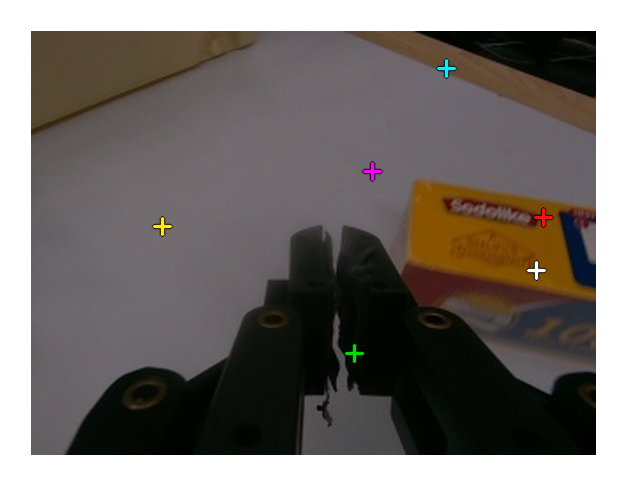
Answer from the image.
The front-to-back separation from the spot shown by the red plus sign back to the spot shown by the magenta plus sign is 94mm.
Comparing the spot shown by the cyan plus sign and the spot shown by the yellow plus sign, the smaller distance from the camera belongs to the spot shown by the yellow plus sign.
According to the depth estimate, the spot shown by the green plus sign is 83mm from the camera.
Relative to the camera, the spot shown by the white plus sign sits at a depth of 160mm.
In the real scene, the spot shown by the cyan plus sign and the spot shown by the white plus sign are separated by 287mm, point to point.
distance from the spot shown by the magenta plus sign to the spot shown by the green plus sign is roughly 205mm
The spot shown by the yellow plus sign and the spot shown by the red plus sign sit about 205mm from each other.
